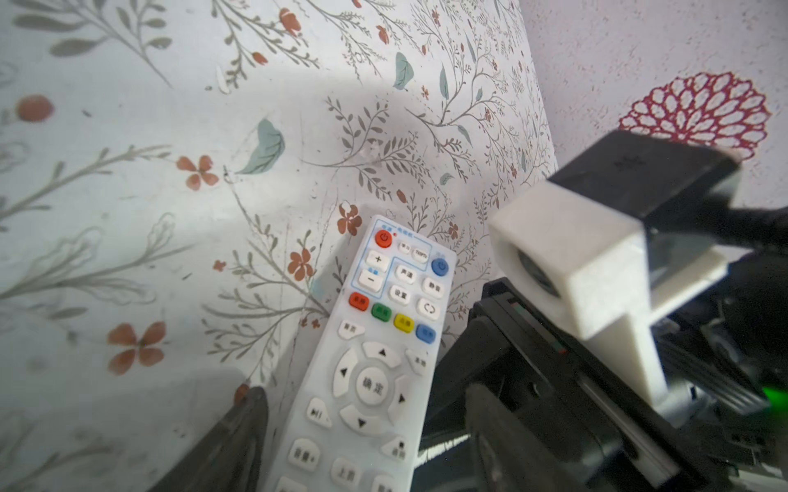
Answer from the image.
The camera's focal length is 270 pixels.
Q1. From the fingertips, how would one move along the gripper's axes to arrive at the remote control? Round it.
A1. right: 0.00 metres / up: 0.00 metres / forward: 0.02 metres

